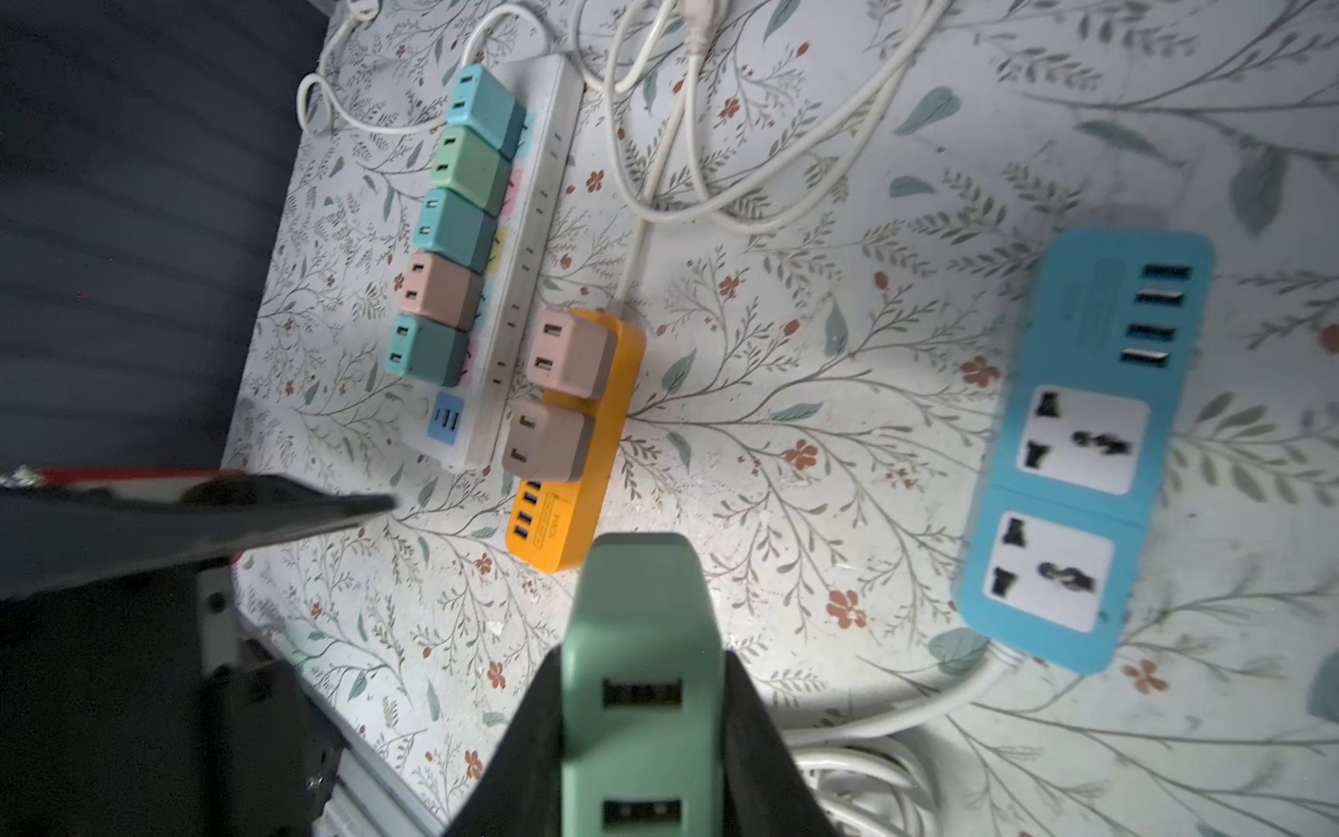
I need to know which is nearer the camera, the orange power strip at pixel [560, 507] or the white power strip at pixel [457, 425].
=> the orange power strip
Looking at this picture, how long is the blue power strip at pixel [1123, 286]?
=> about 0.159 metres
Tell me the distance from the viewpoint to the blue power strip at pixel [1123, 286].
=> about 0.184 metres
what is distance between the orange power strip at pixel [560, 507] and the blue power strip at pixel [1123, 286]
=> about 0.287 metres
